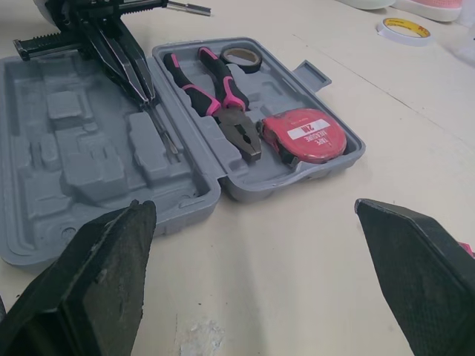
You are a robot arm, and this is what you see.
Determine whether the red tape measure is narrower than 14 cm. Yes.
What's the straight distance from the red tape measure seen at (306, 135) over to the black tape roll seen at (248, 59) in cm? ~14 cm.
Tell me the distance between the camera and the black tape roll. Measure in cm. ~33 cm.
